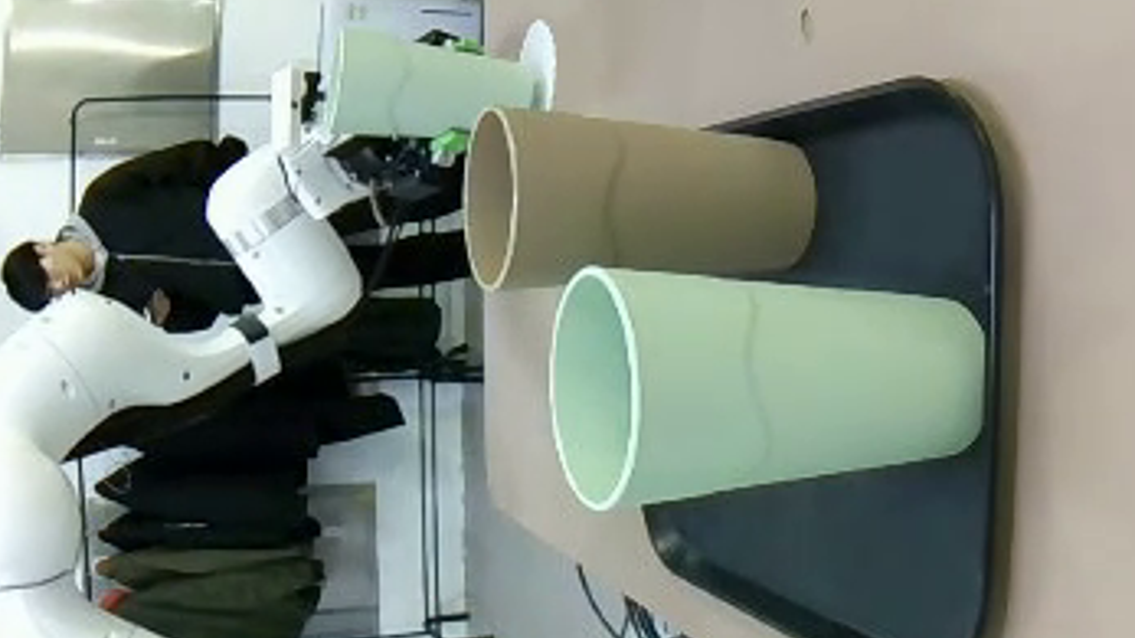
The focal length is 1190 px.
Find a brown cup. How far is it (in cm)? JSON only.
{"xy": [567, 191], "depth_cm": 50.7}
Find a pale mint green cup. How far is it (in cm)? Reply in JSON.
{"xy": [691, 381], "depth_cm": 39.2}
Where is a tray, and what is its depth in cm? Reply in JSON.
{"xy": [865, 567], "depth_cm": 54.9}
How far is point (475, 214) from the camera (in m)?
0.57
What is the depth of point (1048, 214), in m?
0.42
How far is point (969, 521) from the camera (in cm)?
47.3
